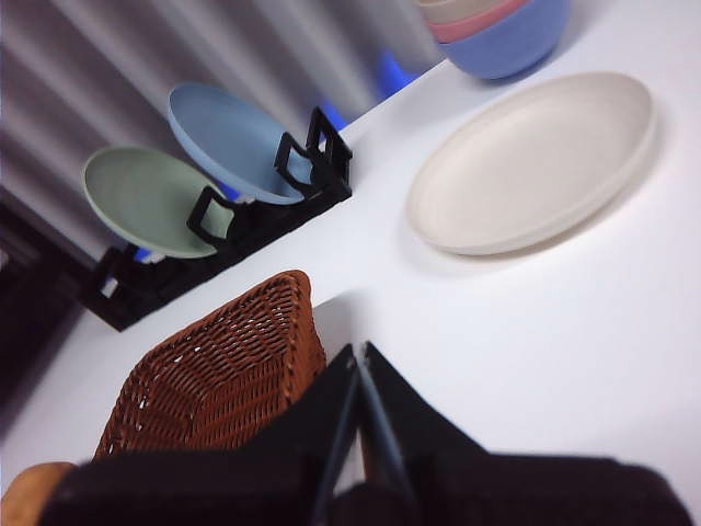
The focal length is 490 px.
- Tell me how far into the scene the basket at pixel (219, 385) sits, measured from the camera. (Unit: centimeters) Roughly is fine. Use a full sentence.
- The picture puts the basket at pixel (219, 385) at a depth of 44cm.
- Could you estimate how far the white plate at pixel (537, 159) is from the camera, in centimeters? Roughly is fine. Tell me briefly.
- The depth of the white plate at pixel (537, 159) is 41cm.
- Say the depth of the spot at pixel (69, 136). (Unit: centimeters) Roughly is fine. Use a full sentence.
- From the viewpoint of this photo, the spot at pixel (69, 136) is 74cm away.
